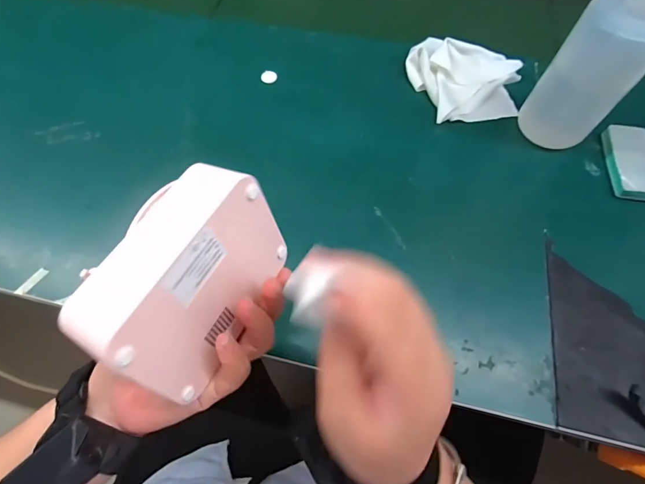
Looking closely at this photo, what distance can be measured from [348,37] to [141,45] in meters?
0.294

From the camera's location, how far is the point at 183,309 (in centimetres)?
21.3

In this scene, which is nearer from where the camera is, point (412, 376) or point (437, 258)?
point (412, 376)

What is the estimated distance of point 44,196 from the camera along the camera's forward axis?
0.405 meters

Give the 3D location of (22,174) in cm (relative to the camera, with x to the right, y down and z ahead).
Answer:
(-34.1, -7.6, 41.2)

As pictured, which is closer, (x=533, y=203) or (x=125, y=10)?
(x=533, y=203)

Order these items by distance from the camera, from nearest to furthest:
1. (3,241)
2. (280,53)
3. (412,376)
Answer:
(412,376), (3,241), (280,53)

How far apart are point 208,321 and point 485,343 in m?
0.249

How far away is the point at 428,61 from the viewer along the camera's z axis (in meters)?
0.477

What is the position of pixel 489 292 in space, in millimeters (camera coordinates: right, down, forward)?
(156, 47, 371)

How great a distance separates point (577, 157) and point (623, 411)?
267 mm

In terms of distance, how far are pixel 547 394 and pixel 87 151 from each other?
531 mm

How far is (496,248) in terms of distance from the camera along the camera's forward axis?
0.384 m

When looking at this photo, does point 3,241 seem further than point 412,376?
Yes

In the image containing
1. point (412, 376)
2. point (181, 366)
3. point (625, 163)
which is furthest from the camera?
point (625, 163)

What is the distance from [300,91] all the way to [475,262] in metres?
0.298

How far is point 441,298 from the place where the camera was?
373 mm

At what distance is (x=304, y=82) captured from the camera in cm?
49.4

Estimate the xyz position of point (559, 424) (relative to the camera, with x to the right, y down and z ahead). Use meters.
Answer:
(0.190, 0.147, 0.326)

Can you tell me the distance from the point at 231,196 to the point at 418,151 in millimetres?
292

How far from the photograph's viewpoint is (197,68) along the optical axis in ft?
1.623

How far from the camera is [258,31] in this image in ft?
1.754

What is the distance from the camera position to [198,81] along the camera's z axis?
486 mm
